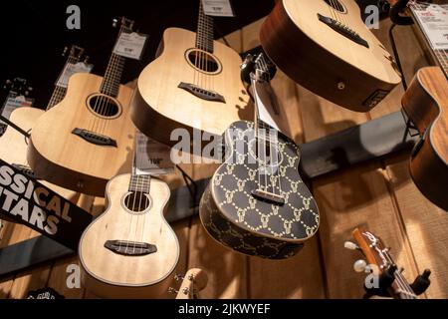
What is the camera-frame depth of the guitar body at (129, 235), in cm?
126.5
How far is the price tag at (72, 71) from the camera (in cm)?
228.7
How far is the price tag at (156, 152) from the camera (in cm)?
160.6
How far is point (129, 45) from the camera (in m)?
2.042
